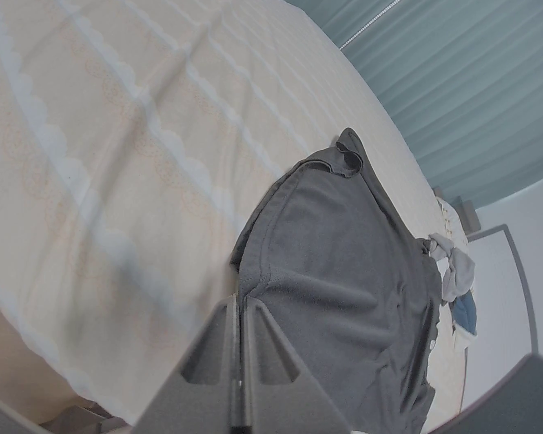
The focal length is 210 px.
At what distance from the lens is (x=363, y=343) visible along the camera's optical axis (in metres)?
0.202

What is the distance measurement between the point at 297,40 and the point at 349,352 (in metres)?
0.657

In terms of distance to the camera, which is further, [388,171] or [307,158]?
[388,171]

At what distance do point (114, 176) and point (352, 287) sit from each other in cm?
23.1

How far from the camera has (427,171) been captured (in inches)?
58.40

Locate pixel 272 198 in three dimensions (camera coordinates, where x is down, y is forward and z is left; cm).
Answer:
(-1.6, 18.1, -0.1)

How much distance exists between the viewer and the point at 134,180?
0.111 meters

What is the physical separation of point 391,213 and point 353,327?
23.3 centimetres

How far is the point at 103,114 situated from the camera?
102 millimetres

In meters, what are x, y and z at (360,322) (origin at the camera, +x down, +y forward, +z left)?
(0.112, 0.210, -0.097)

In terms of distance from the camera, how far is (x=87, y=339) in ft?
0.244

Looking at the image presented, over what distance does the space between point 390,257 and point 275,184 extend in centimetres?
23.0

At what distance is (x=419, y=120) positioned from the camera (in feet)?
4.157

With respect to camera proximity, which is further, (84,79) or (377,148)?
(377,148)

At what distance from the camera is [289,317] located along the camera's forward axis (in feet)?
0.491

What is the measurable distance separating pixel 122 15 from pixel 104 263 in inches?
9.66

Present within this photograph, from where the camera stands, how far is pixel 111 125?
10.5 cm

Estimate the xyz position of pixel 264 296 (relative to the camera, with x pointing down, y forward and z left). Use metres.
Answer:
(0.053, 0.138, 0.004)

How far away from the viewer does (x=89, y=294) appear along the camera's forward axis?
0.264 ft

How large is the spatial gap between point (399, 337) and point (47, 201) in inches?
15.68

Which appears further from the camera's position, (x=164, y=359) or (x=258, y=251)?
(x=258, y=251)

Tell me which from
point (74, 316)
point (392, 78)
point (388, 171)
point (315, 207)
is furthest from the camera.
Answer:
point (392, 78)

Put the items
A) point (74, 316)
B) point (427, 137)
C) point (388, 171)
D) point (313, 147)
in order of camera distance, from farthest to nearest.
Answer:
1. point (427, 137)
2. point (388, 171)
3. point (313, 147)
4. point (74, 316)
